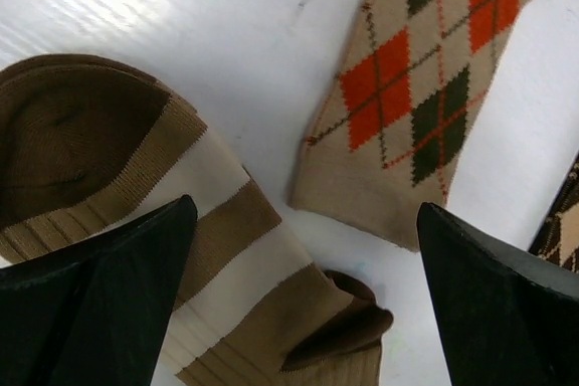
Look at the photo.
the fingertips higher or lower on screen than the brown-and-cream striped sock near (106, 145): lower
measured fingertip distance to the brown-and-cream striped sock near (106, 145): 0.07 m
